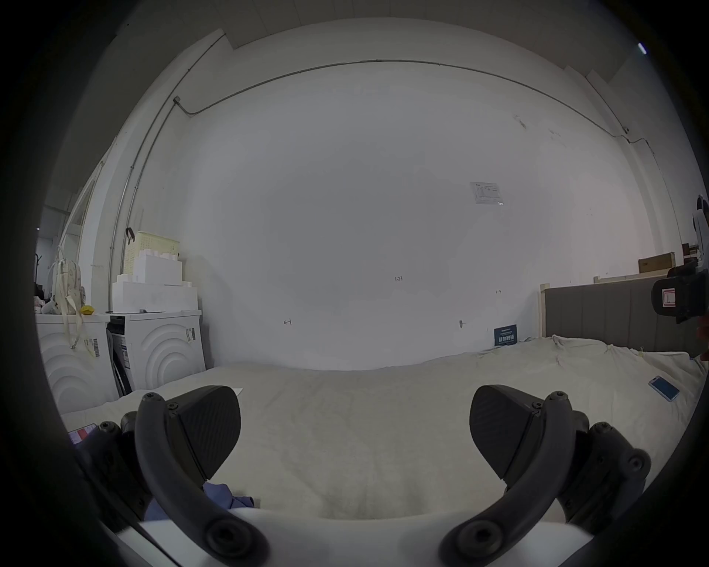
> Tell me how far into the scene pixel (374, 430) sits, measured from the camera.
Around 463 millimeters.
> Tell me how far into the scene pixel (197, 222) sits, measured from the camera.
Around 1282 millimeters.
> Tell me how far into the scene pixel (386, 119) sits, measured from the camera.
Around 1197 millimeters.
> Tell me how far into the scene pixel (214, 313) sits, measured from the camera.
Around 1203 millimeters.
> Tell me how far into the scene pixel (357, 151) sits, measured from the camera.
Around 1192 millimeters.
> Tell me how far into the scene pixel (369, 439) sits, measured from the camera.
Around 425 millimeters.
